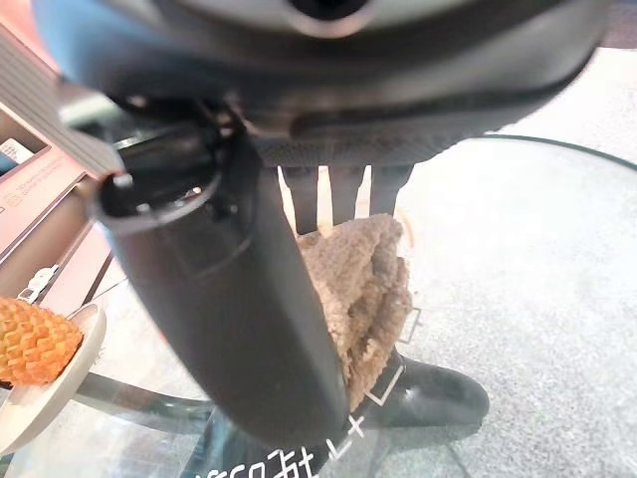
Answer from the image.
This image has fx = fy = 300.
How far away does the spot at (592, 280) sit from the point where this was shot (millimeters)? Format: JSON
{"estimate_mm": 436}
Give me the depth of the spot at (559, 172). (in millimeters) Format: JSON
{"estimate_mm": 559}
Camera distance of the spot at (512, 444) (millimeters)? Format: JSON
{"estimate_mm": 385}
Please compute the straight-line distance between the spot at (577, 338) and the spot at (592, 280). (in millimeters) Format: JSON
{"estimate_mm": 93}
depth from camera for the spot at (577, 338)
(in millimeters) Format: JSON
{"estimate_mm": 410}
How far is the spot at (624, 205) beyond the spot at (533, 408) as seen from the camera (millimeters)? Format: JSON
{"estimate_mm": 65}
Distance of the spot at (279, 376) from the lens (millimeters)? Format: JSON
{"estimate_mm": 68}
